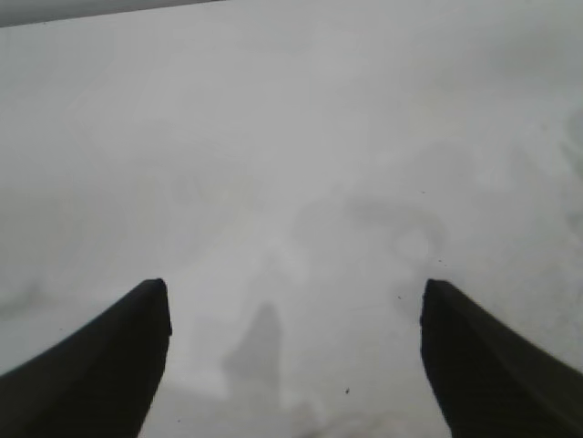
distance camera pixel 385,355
Roughly 27.2 cm from the viewpoint.
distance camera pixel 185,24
Roughly 37.0 cm from the viewpoint.
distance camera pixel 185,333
Roughly 24.9 cm from the viewpoint.
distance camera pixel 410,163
Roughly 32.5 cm from the viewpoint.
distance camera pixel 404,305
Roughly 28.5 cm from the viewpoint.
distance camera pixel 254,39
Roughly 36.6 cm from the viewpoint.
